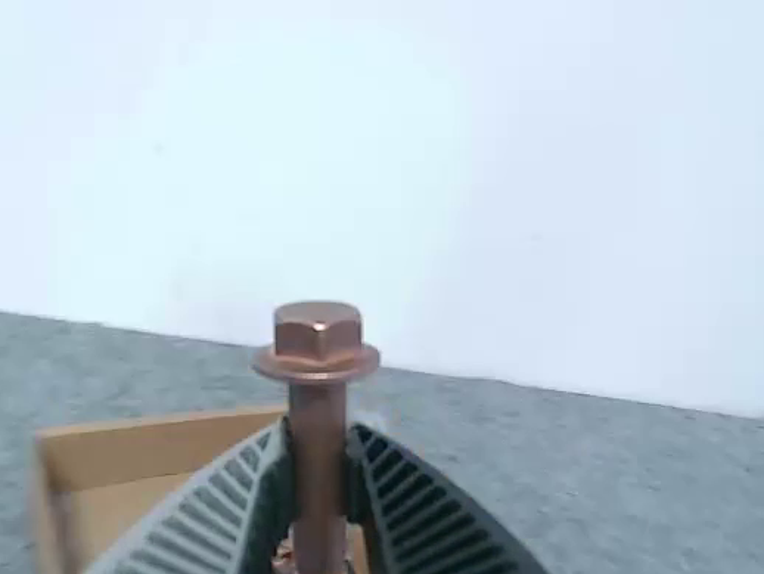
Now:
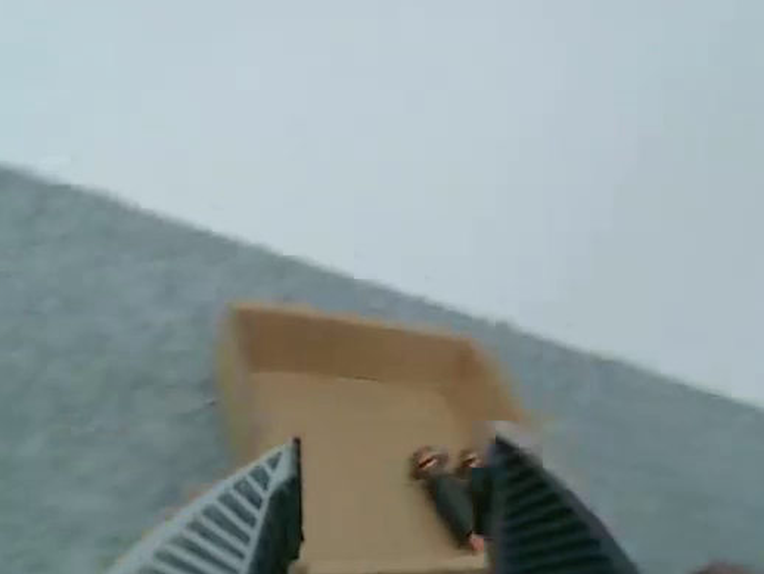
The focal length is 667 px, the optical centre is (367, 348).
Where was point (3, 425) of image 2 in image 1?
out of view
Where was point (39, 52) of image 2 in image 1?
out of view
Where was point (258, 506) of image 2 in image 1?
on the gripper
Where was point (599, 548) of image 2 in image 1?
on the gripper
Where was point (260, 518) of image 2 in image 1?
on the gripper
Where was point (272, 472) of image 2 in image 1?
on the gripper
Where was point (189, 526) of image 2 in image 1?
on the gripper
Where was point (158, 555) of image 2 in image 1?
on the gripper
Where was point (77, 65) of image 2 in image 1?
out of view
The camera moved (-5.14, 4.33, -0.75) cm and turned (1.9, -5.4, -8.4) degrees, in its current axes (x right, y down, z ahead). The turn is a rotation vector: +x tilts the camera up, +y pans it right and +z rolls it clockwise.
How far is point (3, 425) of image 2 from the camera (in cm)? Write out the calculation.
Match in image 1: out of view, so can't triangulate
Depth by eye ≈ 23.9 cm
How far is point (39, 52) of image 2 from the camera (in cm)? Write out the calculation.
Match in image 1: out of view, so can't triangulate
Depth by eye ≈ 38.2 cm
